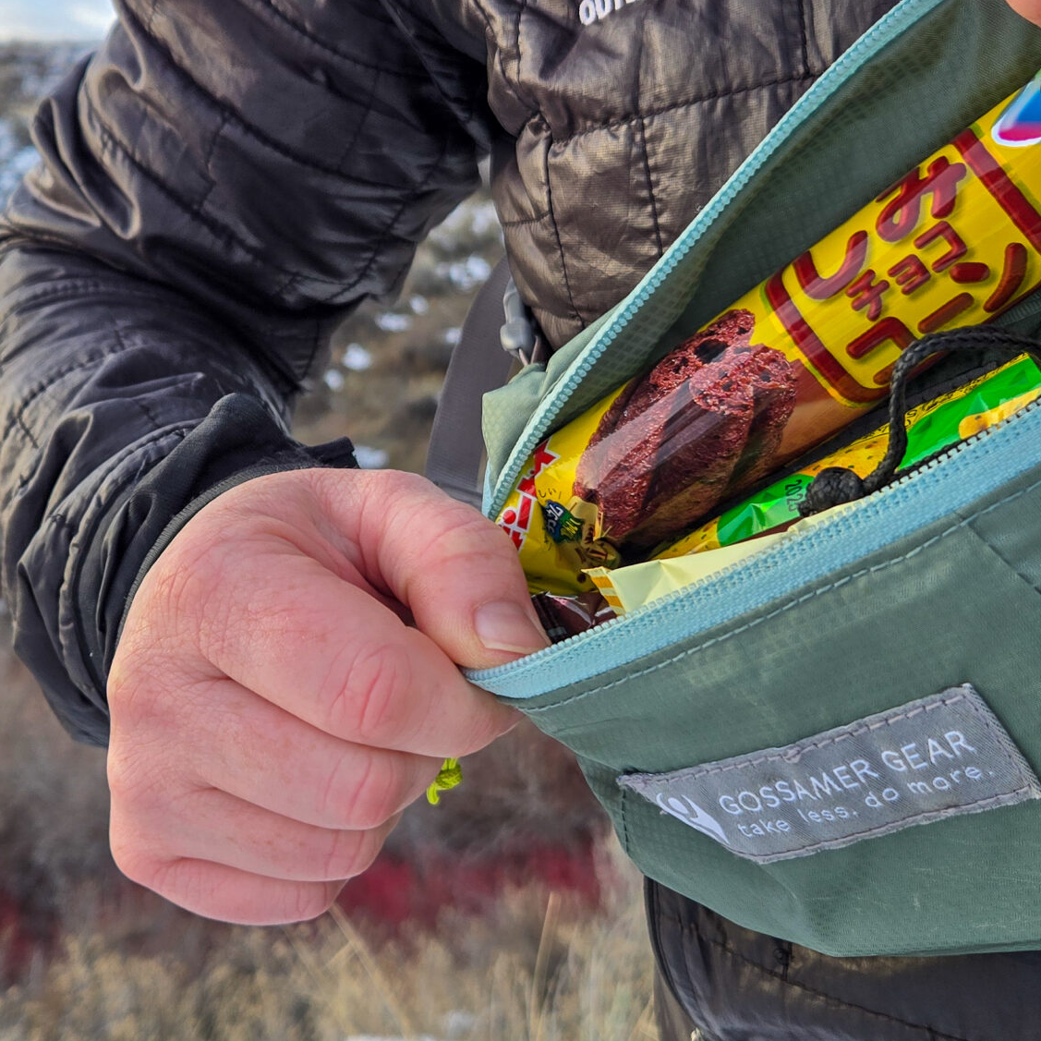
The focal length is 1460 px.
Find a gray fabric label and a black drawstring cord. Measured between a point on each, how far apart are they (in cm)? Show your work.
Gray fabric label: at (848, 782), depth: about 27.1 cm
Black drawstring cord: at (898, 409), depth: about 26.7 cm
Offset across the image: about 7.0 cm
Depth offset = 27.1 - 26.7 = 0.4 cm
Total distance = sqrt(offset across the image^2 + depth offset^2) = sqrt(7.0^2 + 0.4^2) = 7.0 cm
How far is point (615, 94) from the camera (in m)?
0.353
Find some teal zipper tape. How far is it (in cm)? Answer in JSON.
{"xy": [999, 444], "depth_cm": 23.8}
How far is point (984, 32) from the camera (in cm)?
27.2
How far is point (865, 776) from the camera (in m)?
0.268
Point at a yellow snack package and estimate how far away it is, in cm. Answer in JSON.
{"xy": [841, 329], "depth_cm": 28.9}
